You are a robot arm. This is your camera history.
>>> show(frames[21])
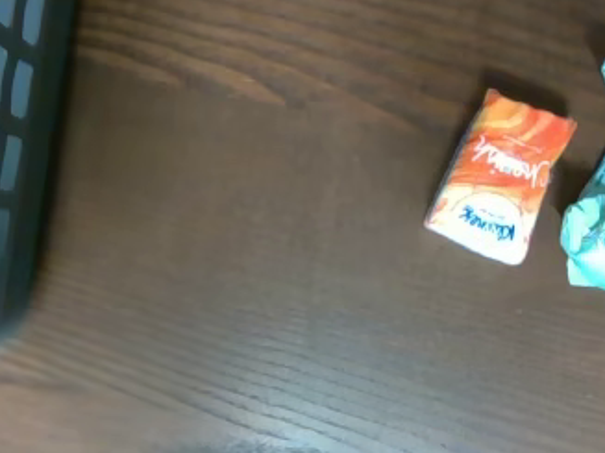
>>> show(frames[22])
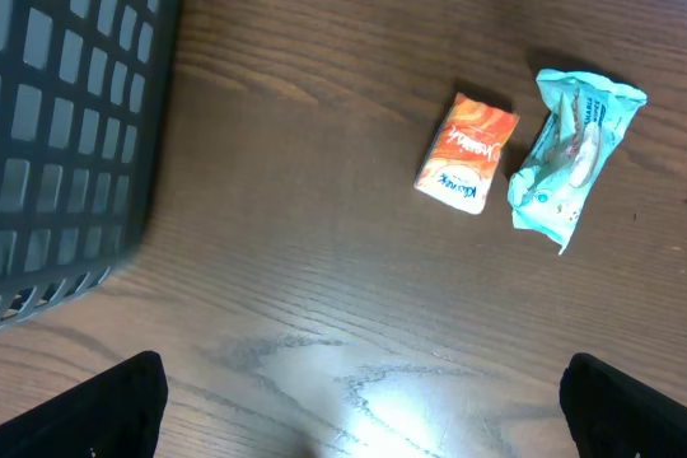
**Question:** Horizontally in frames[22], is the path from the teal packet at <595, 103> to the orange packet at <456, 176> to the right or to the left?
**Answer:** Left

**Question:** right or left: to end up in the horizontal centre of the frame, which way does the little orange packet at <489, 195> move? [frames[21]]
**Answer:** Left

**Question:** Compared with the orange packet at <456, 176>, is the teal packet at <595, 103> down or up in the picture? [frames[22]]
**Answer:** Up

